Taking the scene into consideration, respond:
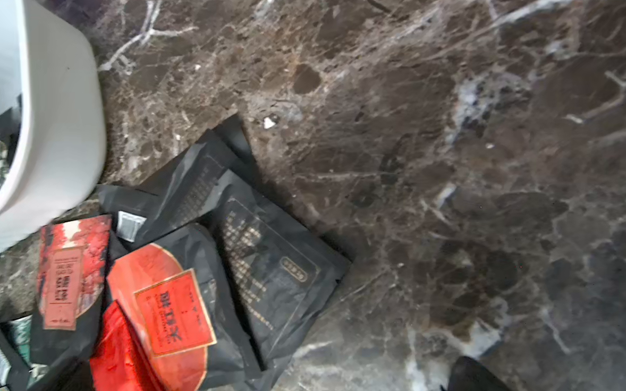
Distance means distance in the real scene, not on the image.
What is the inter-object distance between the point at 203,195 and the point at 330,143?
0.076 meters

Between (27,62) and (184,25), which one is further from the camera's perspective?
(184,25)

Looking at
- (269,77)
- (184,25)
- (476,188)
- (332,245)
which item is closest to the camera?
(476,188)

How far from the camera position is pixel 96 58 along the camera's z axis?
0.258m

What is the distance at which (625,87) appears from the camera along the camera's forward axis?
14.5cm

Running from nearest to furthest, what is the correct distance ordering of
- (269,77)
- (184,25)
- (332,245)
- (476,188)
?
1. (476,188)
2. (332,245)
3. (269,77)
4. (184,25)

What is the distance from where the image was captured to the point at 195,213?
198 mm

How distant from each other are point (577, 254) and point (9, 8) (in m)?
0.349

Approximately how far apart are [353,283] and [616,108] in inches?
4.63

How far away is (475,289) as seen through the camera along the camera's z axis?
0.157 m

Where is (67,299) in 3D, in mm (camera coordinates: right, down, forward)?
(-164, 65, 223)

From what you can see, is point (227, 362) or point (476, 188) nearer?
point (476, 188)

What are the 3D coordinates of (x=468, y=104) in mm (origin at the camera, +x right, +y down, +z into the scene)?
(65, -37, 163)

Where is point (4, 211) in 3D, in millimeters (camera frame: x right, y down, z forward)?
(-189, 10, 195)

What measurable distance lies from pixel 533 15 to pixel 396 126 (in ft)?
0.219

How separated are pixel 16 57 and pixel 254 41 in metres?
0.212

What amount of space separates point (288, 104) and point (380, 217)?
7.4 cm

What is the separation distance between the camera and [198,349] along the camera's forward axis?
191 millimetres

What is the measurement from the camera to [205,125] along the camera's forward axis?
0.215 m

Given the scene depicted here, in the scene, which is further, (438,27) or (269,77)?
(269,77)

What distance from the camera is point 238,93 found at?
20.6 centimetres

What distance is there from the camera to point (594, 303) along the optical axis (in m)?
0.144

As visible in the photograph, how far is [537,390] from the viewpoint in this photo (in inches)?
5.81
